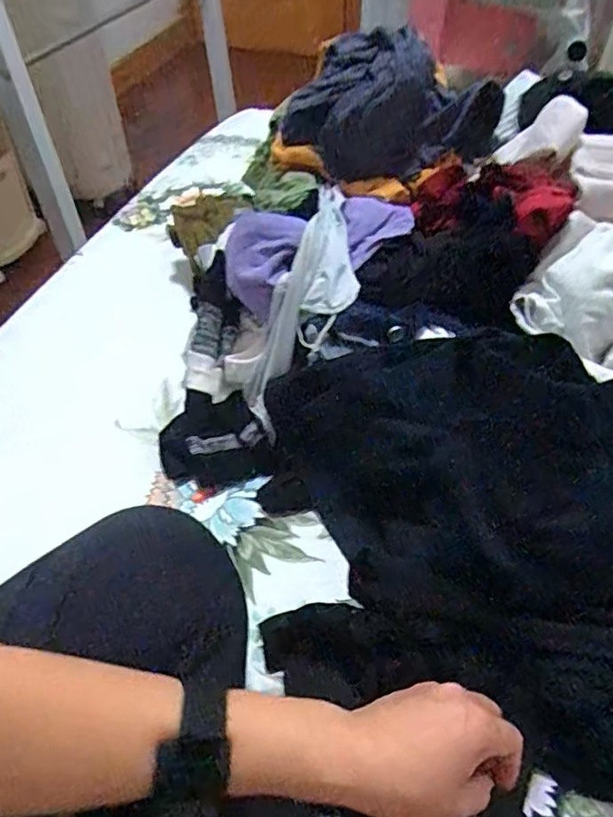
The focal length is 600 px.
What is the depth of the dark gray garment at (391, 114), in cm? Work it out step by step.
Endpoints: (284, 106), (503, 106)
Physical size ≈ 23.4 cm
Size in the image = 503 - 284 = 219 px
Depth = focal length * physical size / size in the image = 600 * 23.4 / 219 = 64.1 cm
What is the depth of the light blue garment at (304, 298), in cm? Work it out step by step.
Endpoints: (346, 199), (250, 407)
Physical size ≈ 23.5 cm
Size in the image = sqrt((346 - 250)^2 + (407 - 199)^2) = 229 px
Depth = focal length * physical size / size in the image = 600 * 23.5 / 229 = 61.6 cm
